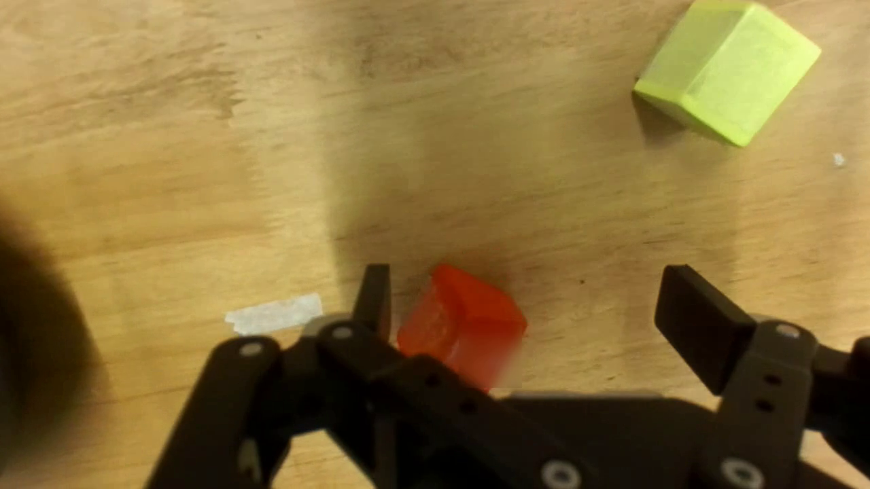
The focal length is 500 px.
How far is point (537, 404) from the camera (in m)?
0.095
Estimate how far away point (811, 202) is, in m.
0.194
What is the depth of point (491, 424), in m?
0.079
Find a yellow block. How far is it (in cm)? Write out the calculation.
Pixel: (737, 75)
Endpoints: (671, 30), (778, 107)
Size in pixels = √((778 − 671)² + (107 − 30)²) = 132 px
Actual size ≈ 4.3 cm
Distance from the camera = focal length × actual size ÷ size in pixels = 500 × 4.3 ÷ 132 = 16.3 cm
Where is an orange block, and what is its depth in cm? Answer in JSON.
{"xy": [478, 305], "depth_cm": 17.2}
